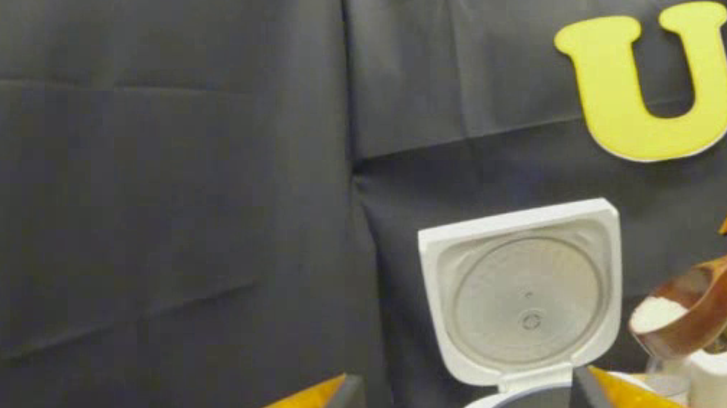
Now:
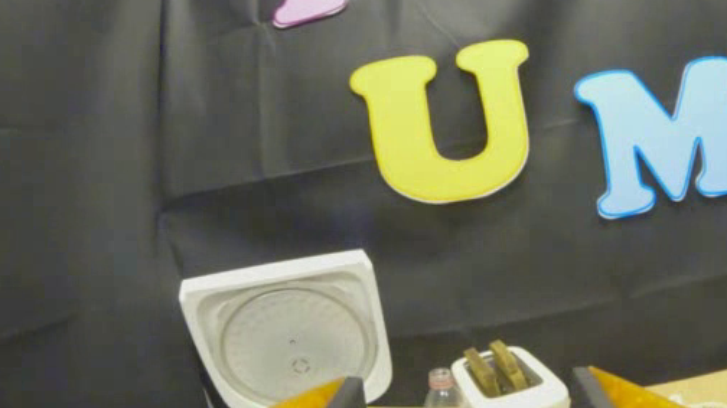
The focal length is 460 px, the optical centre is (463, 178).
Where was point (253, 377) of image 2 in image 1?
[479, 333]
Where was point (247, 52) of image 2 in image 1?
[440, 16]
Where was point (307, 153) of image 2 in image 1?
[513, 112]
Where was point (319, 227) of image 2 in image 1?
[521, 186]
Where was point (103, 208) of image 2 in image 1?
[294, 169]
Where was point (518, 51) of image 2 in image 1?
[719, 12]
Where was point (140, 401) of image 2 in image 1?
[318, 365]
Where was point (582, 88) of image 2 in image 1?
out of view
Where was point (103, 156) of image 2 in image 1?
[293, 118]
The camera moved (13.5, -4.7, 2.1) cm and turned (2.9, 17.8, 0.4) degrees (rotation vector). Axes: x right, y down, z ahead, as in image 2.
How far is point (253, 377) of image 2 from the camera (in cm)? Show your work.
Same point in image 1: (479, 333)
Lens distortion: too large to triangulate
Depth ≈ 54.2 cm
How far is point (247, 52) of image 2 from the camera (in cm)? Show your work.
Same point in image 1: (440, 16)
Lens distortion: too large to triangulate
Depth ≈ 95.7 cm
